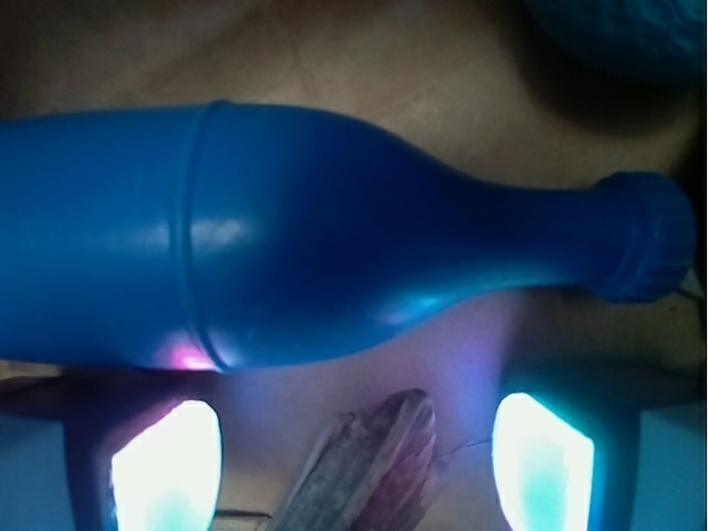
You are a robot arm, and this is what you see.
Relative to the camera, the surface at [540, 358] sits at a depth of 0.075m.
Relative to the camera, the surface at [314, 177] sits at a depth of 0.055m.
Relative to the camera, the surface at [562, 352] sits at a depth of 0.074m.
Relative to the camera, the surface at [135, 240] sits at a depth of 0.057m.
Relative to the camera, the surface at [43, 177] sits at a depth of 0.057m.
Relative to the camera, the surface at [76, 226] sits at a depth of 0.057m.
